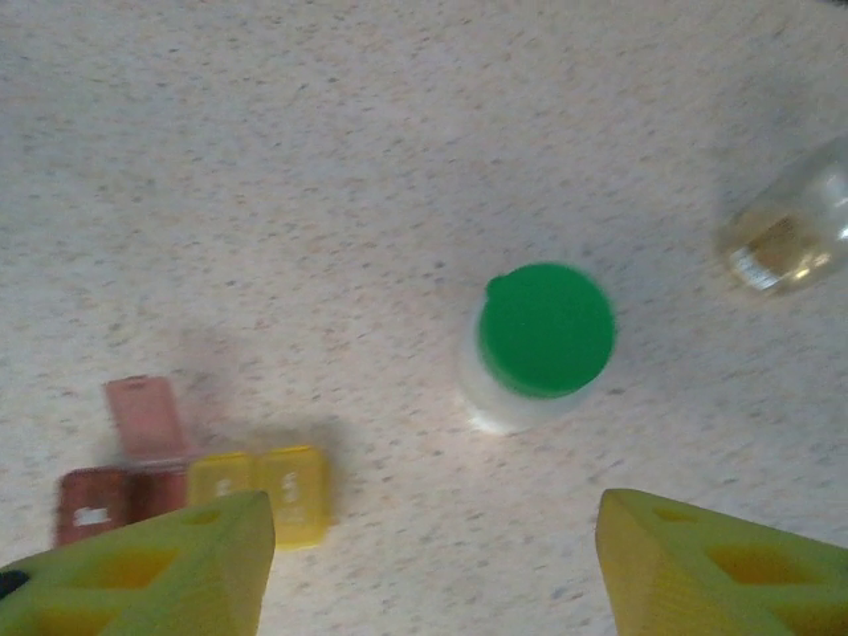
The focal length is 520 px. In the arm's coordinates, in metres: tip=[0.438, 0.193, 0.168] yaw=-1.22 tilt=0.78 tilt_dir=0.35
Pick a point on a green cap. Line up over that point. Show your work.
Green cap: at (537, 345)
Going straight down, the gripper lands at: (430, 502)
Gap right in the picture ~ 0.031 m
Gap up in the picture ~ 0.045 m
Picture right, in the arm's axes = (cos(yaw), sin(yaw)) = (cos(-1.22), sin(-1.22)) = (0.344, -0.939)
Picture up, in the arm's axes = (-sin(yaw), cos(yaw)) = (0.939, 0.344)
Move = gap right * picture right + gap up * picture up = 0.031 * (0.344, -0.939) + 0.045 * (0.939, 0.344) = (0.053, -0.014) m
Goal = tip + move = (0.438, 0.193) + (0.053, -0.014) = (0.491, 0.179) m
Distance to move = sqrt(0.053**2 + (-0.014)**2) = 0.055 m
Already lined up (within 0.02 m)? 0.055 >= 0.02, so no
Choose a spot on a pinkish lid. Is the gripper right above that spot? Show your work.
Pinkish lid: at (146, 415)
Going straight down, the gripper lands at: (430, 502)
Gap right in the picture ~ -0.121 m
Gap up in the picture ~ 0.036 m
Picture right, in the arm's axes = (cos(yaw), sin(yaw)) = (cos(-1.22), sin(-1.22)) = (0.344, -0.939)
Picture up, in the arm's axes = (-sin(yaw), cos(yaw)) = (0.939, 0.344)
Move = gap right * picture right + gap up * picture up = -0.121 * (0.344, -0.939) + 0.036 * (0.939, 0.344) = (-0.008, 0.126) m
Goal = tip + move = (0.438, 0.193) + (-0.008, 0.126) = (0.430, 0.319) m
Distance to move = sqrt((-0.008)**2 + 0.126**2) = 0.126 m
Lined up (within 0.02 m)? 0.126 >= 0.02, so no
